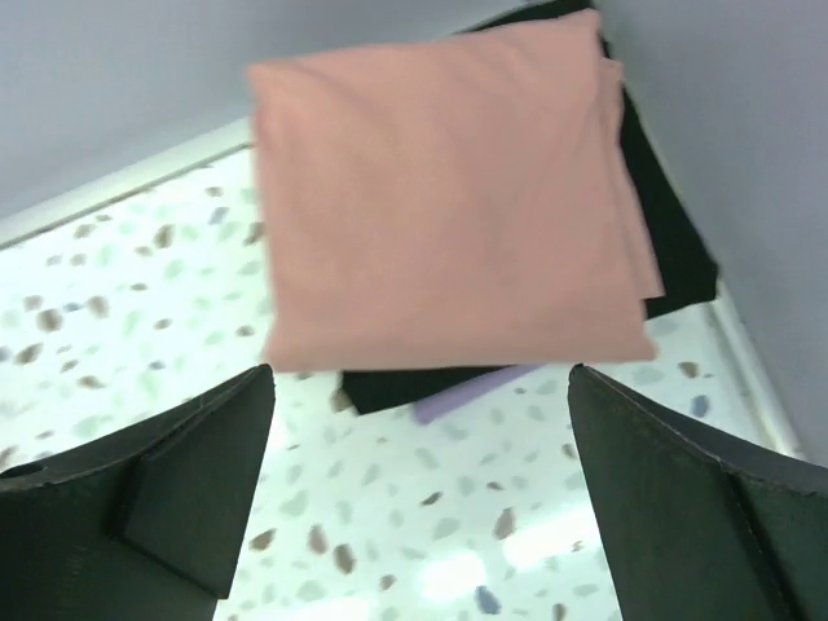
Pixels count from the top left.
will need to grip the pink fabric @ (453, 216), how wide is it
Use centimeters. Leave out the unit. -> 22.6
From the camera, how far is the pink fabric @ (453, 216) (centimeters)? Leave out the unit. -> 30.2
